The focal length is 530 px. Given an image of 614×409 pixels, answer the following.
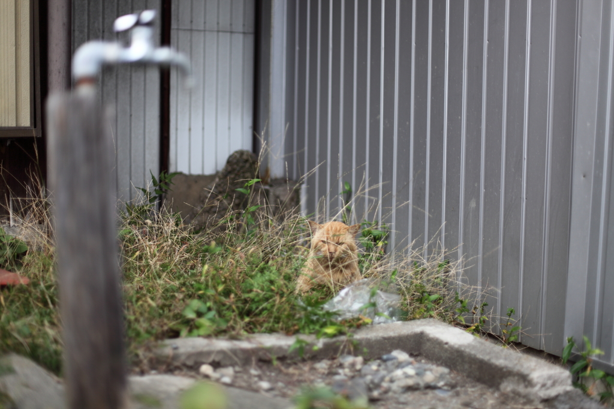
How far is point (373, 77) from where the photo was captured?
172 inches

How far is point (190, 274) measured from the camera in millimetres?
3057

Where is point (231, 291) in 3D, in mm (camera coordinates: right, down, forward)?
(-409, 474, 2867)

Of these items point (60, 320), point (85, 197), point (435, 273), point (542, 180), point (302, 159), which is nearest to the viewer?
point (85, 197)

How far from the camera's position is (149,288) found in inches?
111

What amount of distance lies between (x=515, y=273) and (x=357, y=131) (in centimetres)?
197

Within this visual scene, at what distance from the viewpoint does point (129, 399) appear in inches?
60.9

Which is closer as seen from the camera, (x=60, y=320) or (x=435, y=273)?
(x=60, y=320)

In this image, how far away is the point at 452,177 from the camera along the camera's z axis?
141 inches

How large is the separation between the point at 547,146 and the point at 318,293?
59.9 inches

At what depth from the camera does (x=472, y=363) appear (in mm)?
2547

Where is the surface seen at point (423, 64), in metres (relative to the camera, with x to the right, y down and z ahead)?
(0.84, -1.01, 3.82)

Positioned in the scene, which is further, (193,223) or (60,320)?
(193,223)

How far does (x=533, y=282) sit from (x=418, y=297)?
71 cm

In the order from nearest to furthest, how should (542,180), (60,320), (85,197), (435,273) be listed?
(85,197) < (60,320) < (542,180) < (435,273)

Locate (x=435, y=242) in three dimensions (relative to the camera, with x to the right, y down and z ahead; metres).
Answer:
(0.92, 0.27, 3.78)

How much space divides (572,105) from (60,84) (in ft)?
12.2

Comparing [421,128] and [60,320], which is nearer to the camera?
[60,320]

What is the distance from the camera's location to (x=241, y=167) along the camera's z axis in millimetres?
5449

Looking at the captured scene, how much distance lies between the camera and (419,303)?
3322 mm

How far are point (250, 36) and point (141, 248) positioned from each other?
336 cm

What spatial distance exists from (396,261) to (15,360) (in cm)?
264

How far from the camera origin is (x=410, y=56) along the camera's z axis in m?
3.94
